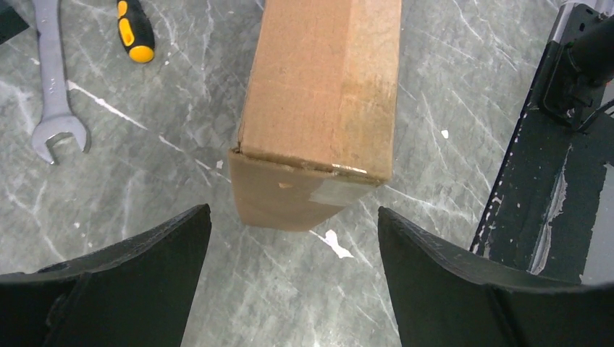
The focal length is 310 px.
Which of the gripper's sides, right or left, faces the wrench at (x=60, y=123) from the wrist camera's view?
Left.
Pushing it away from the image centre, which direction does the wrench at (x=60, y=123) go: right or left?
Left.
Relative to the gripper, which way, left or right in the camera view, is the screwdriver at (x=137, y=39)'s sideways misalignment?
Left.
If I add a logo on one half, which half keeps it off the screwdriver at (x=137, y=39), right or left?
Right.
